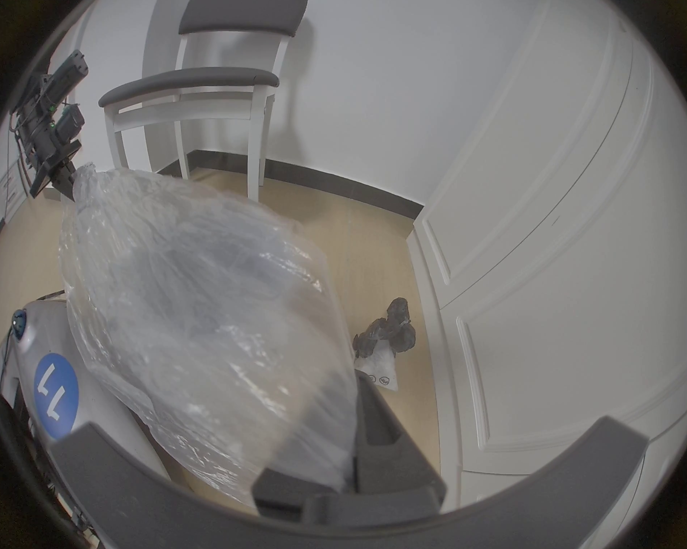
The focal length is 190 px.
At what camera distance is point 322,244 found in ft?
2.041

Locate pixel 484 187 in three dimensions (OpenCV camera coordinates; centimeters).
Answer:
(35.8, -22.2, 37.9)

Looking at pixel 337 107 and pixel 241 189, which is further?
pixel 241 189

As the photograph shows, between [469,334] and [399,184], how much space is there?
0.715 meters

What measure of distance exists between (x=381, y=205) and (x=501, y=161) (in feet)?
1.994

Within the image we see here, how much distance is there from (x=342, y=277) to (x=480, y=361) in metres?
0.416

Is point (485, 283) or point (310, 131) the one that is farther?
point (310, 131)

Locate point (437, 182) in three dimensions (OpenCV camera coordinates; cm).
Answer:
(44.7, -43.9, 77.5)

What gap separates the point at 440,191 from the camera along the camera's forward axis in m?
0.570

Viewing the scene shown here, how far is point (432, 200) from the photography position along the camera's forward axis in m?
0.614

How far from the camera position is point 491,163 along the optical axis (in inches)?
13.96

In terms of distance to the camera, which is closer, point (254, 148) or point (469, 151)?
point (254, 148)

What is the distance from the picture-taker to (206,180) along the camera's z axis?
661 millimetres

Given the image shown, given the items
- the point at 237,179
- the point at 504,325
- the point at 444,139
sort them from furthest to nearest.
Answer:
the point at 237,179, the point at 444,139, the point at 504,325

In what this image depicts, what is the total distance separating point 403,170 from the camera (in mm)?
750

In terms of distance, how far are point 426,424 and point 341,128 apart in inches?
39.69

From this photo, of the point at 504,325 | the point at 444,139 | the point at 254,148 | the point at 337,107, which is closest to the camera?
the point at 504,325

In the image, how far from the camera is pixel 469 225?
42.2 centimetres

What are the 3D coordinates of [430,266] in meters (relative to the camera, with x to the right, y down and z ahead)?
(0.276, -0.026, 0.560)

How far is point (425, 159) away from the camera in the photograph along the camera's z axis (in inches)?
27.52

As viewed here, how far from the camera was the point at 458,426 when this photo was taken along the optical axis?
29.9 centimetres

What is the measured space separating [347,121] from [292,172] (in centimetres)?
32.4

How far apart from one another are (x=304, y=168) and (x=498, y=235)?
0.773 meters
